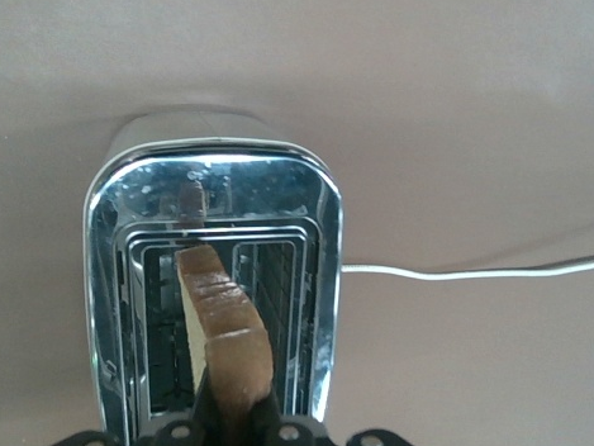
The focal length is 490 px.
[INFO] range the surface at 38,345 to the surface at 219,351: 40 centimeters.
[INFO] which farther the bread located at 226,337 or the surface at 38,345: The surface at 38,345.
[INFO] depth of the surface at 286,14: 43 centimeters.
